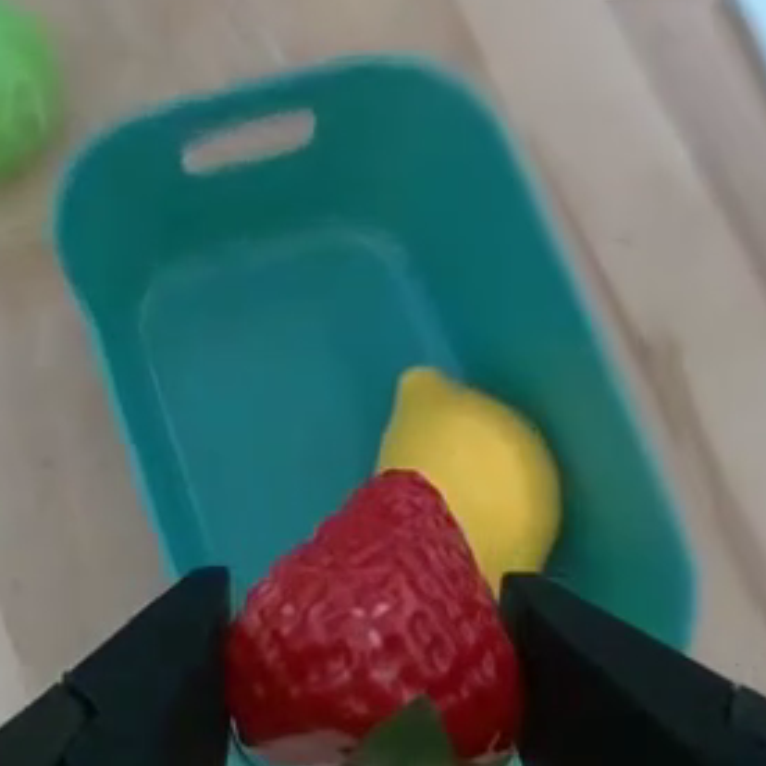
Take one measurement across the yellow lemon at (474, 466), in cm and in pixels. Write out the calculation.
Actual span ≈ 5.4 cm
Opposite edges: (397, 382), (550, 550)
Span in the image = sqrt((550 - 397)^2 + (550 - 382)^2) = 227 px
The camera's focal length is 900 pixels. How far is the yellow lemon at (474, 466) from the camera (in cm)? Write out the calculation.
Distance from the camera = focal length * actual span / span in the image = 900 * 5.4 / 227 = 21.4 cm
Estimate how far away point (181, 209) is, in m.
0.220
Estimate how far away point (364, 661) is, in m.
0.085
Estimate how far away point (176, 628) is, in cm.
8.8
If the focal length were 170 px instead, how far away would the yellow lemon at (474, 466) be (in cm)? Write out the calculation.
Distance from the camera = focal length * actual span / span in the image = 170 * 5.4 / 227 = 4.0 cm
